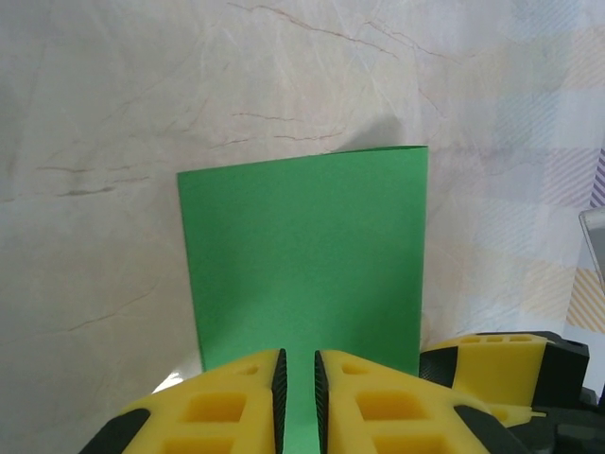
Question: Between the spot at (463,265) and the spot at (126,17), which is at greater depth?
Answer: spot at (463,265)

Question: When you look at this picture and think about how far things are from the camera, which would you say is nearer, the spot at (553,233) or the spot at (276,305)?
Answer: spot at (276,305)

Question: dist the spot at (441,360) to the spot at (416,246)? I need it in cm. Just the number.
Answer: 8.6

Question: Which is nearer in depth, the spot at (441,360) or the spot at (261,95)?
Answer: spot at (261,95)

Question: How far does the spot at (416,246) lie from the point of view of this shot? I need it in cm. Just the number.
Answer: 14.2

